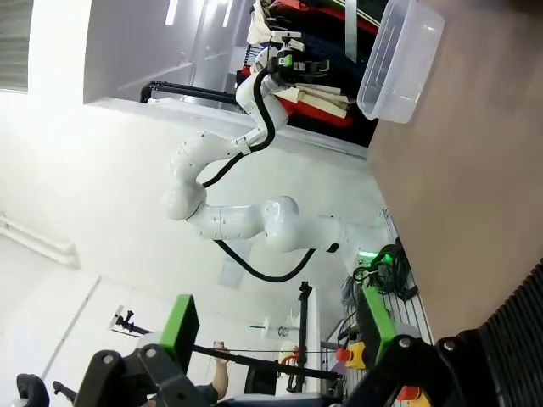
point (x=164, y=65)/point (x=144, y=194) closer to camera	point (x=144, y=194)
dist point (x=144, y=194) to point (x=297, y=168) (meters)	1.20
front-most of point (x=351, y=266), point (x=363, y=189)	point (x=351, y=266)
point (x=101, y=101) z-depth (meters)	1.97
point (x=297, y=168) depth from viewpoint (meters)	2.01
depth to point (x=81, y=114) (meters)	1.90
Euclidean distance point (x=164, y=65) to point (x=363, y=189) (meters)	2.61
